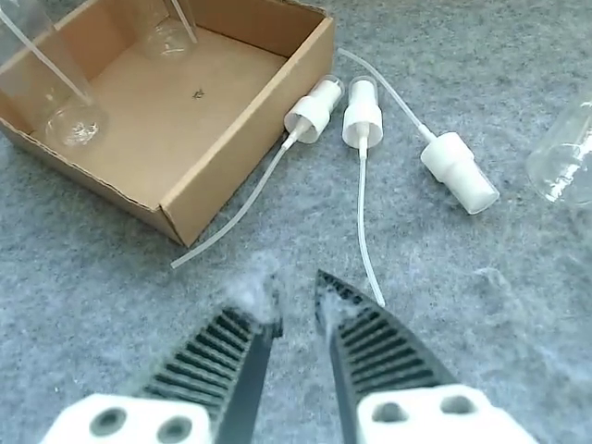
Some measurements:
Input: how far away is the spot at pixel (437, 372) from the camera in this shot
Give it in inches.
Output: ~3.3 inches.
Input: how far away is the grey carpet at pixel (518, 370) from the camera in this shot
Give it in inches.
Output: ~7.1 inches.
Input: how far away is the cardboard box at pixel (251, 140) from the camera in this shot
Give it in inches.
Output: ~8.7 inches.
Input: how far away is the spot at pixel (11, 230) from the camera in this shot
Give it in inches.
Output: ~9.3 inches.
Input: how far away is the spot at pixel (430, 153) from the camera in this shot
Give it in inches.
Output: ~9.0 inches.
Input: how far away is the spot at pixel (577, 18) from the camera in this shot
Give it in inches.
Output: ~11.6 inches.
